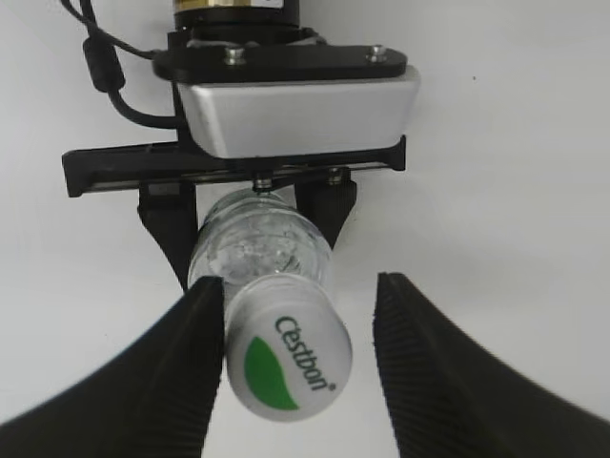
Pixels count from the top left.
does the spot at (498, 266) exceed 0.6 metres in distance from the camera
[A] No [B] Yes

[A]

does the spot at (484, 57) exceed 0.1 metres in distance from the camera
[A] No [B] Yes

[B]

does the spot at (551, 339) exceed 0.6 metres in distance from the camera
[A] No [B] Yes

[A]

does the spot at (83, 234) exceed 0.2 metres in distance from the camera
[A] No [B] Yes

[B]

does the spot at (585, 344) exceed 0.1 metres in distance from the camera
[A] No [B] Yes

[B]

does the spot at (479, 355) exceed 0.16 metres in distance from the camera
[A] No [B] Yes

[A]

